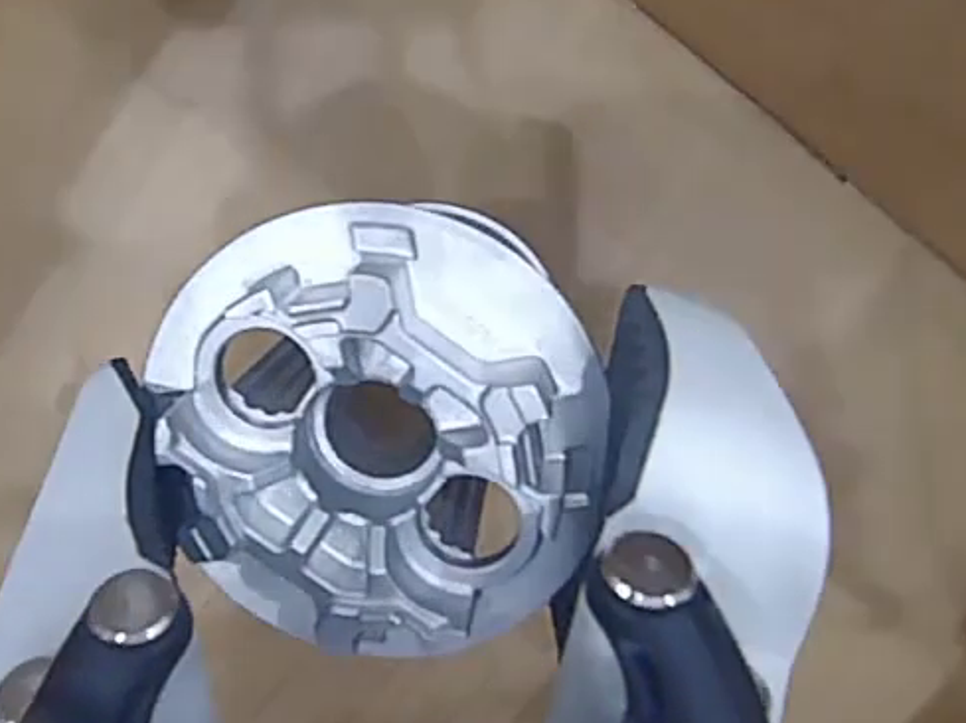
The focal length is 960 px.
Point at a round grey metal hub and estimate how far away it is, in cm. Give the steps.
Location: (362, 370)
Edge pixels: (375, 204), (375, 652)
Size in the image = 652 - 204 = 448 px
True size ≈ 5.2 cm
Depth = focal length × true size / size in the image = 960 × 5.2 / 448 = 11.1 cm
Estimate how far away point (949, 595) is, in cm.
22.6
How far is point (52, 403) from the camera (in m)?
0.225
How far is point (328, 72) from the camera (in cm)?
20.8
